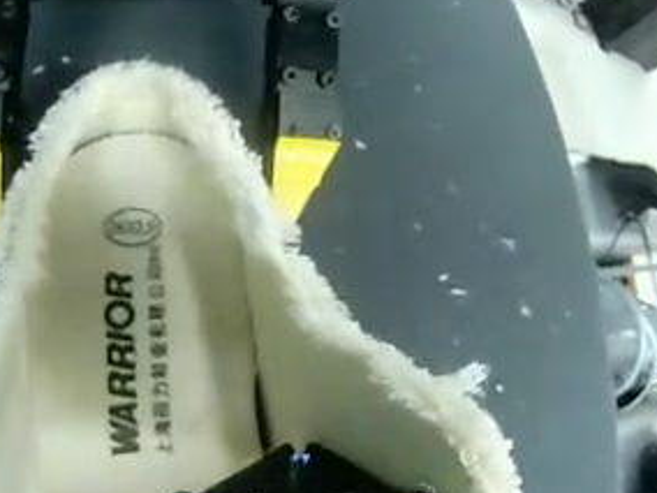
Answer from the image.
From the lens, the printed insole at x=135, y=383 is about 0.123 meters away.
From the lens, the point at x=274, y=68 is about 0.142 meters away.
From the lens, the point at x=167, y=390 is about 0.126 meters away.
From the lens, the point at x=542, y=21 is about 1.693 meters away.
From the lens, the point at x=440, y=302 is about 0.198 meters away.
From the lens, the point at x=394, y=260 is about 0.195 meters away.
